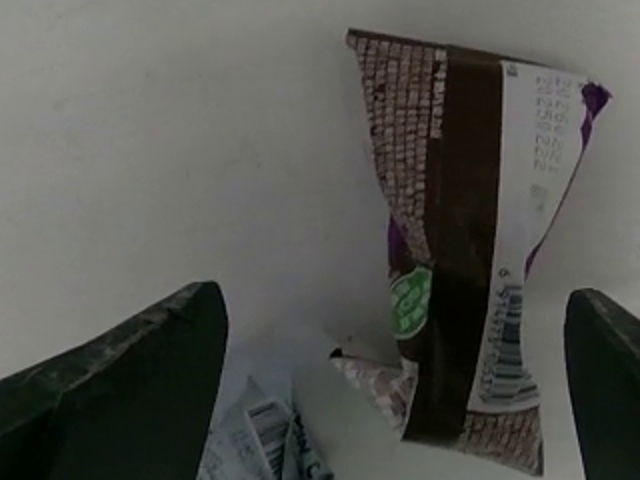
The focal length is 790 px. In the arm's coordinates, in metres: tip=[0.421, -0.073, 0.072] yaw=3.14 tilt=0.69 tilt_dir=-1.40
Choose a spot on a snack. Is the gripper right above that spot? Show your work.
Snack: at (481, 135)
Where the gripper would land: (404, 283)
Error right in the image ≈ 0.015 m
Error up in the image ≈ 0.030 m
Image right, in the arm's axes = (cos(yaw), sin(yaw)) = (cos(3.14), sin(3.14)) = (-1.000, 0.002)
Image up, in the arm's axes = (-sin(yaw), cos(yaw)) = (-0.002, -1.000)
Move = error right · image right + error up · image up = 0.015 · (-1.000, 0.002) + 0.030 · (-0.002, -1.000) = (-0.015, -0.030) m
New position = tip + move = (0.421, -0.073) + (-0.015, -0.030) = (0.406, -0.103) m
Distance to move = √((-0.015)² + (-0.030)²) = 0.034 m
Lined up (within 0.02 m)? 0.034 ≥ 0.02, so no
